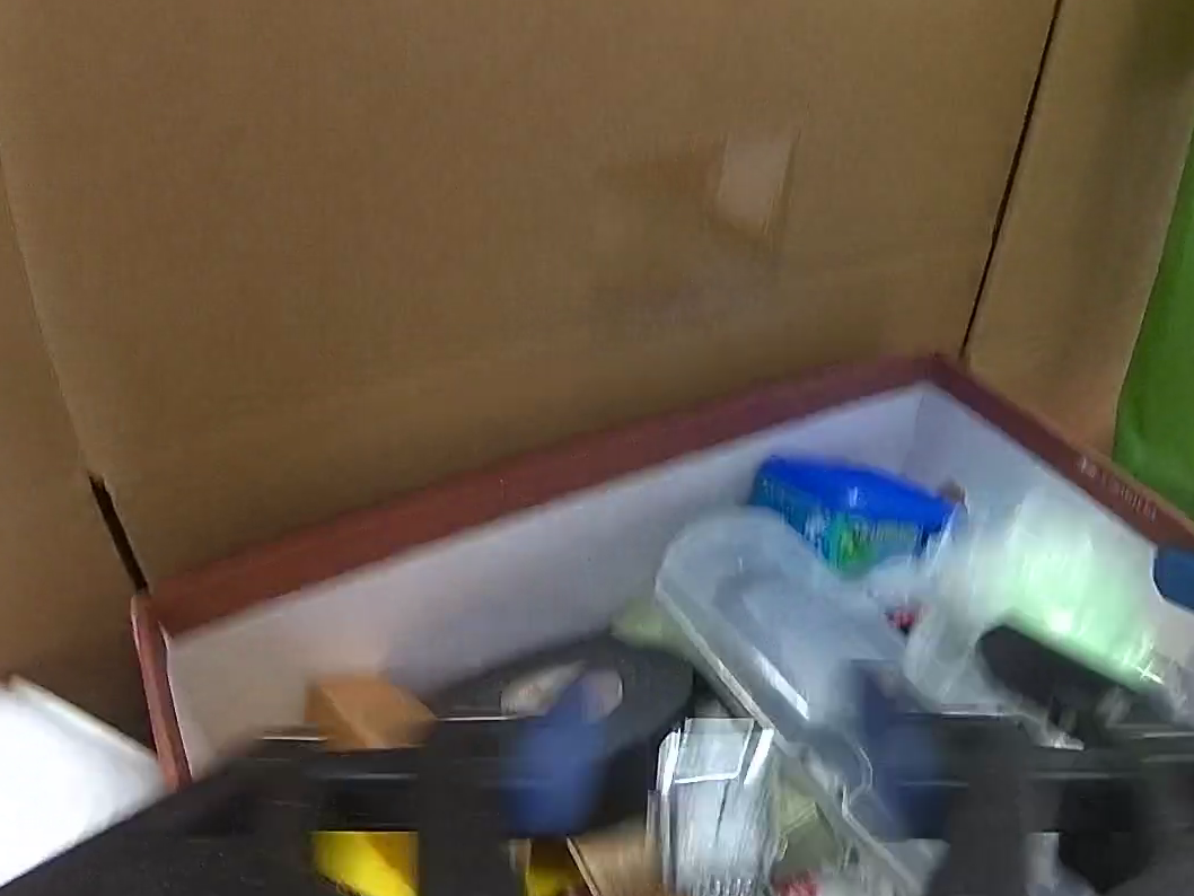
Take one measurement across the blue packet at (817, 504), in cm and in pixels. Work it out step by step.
Actual span ≈ 5.9 cm
Edges: (753, 480), (927, 547)
Span in the image = sqrt((927 - 753)^2 + (547 - 480)^2) = 186 px
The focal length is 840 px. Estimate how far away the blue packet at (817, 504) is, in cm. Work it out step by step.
Depth = focal length * actual span / span in the image = 840 * 5.9 / 186 = 26.6 cm
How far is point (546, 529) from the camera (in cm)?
23.5
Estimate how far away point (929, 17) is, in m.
0.227
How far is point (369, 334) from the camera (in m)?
0.183
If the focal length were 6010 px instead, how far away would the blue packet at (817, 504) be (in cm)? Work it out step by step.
Depth = focal length * actual span / span in the image = 6010 * 5.9 / 186 = 190.6 cm
